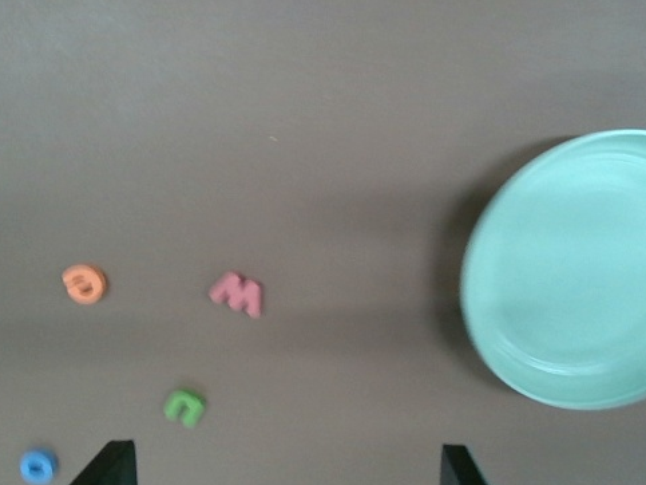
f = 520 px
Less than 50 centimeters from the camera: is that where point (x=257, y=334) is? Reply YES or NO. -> YES
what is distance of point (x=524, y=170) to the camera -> Seen from the camera, point (x=524, y=170) lies at a depth of 33 centimeters.
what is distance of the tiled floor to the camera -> I can't find the tiled floor in this picture.
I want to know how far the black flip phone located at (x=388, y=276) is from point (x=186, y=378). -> I don't see any black flip phone in this image.
